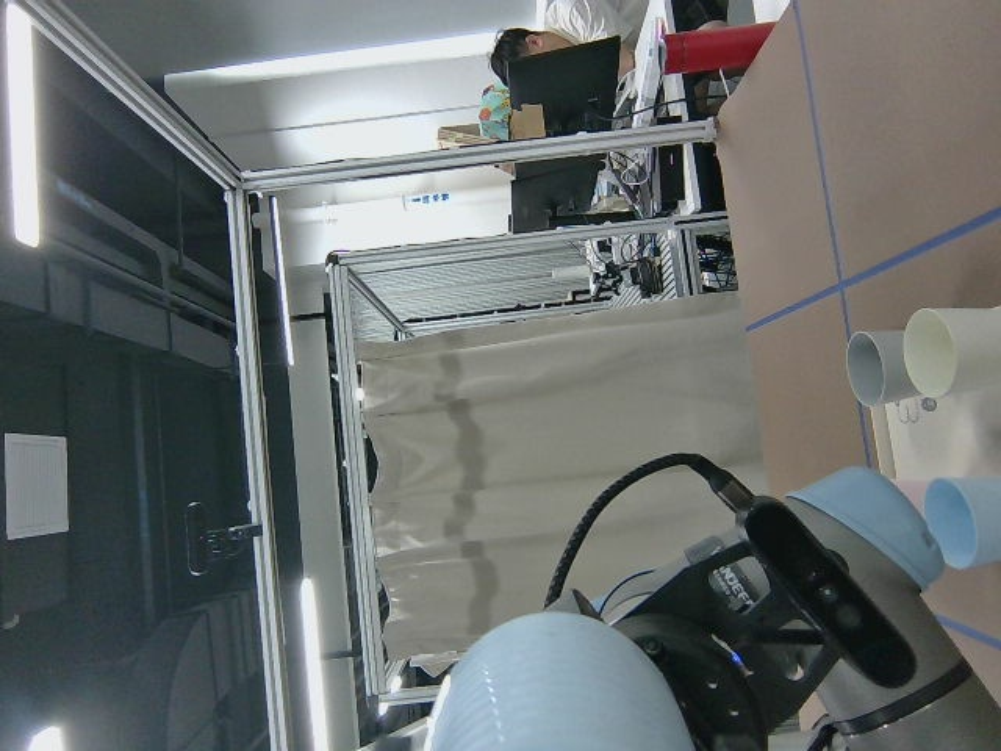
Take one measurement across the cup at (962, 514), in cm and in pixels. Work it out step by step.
True span ≈ 7.4 cm
Endpoints: (962, 477), (962, 567)
Span in pixels = 567 − 477 = 90 px
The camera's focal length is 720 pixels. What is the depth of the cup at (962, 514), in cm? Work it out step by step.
Distance from the camera = focal length × true span / span in pixels = 720 × 7.4 / 90 = 59.2 cm
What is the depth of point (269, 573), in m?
1.29
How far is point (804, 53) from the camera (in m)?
0.97
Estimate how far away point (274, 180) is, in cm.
136.3
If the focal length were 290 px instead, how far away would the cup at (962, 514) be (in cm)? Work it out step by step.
Distance from the camera = focal length × true span / span in pixels = 290 × 7.4 / 90 = 23.8 cm
